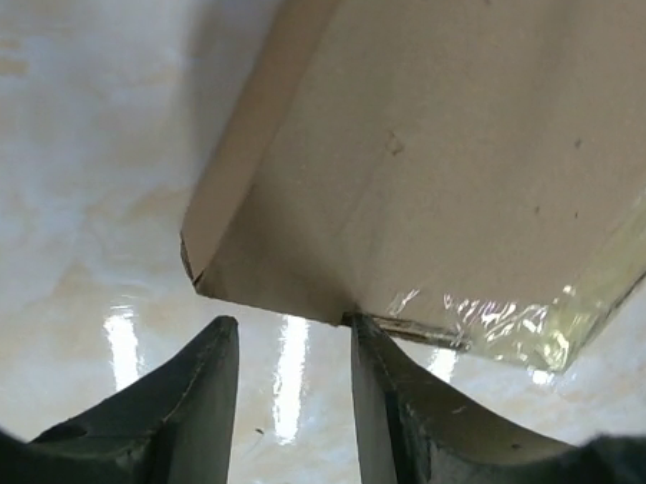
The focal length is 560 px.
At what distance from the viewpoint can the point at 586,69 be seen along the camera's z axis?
0.138 m

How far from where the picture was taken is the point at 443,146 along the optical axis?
130mm

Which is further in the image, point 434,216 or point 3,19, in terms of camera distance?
point 434,216

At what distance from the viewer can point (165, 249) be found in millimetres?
154

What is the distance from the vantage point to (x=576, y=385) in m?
0.271

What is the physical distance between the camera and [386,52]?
0.375ft

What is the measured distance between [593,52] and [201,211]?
10.1 centimetres

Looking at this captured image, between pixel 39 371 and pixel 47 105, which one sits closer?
pixel 47 105

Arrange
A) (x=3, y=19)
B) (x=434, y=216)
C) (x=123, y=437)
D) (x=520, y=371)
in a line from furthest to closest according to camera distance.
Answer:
(x=520, y=371)
(x=434, y=216)
(x=3, y=19)
(x=123, y=437)

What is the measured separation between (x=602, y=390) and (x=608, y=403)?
1.6 centimetres

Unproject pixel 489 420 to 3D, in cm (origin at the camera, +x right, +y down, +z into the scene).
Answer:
(2.4, 2.6, 8.1)

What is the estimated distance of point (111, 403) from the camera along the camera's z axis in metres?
0.086

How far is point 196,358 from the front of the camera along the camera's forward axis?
10.7cm

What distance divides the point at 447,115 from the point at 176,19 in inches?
2.51

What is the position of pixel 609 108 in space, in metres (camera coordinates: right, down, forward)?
(0.074, -0.035, 0.150)

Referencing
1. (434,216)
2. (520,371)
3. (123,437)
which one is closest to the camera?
(123,437)

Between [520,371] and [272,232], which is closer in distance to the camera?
[272,232]

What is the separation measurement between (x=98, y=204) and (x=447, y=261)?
0.303 feet

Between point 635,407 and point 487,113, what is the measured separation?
0.246m

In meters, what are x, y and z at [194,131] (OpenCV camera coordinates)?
(-0.032, -0.028, 0.139)

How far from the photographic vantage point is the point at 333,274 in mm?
137

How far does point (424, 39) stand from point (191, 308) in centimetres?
10.1

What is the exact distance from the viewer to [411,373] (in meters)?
0.102
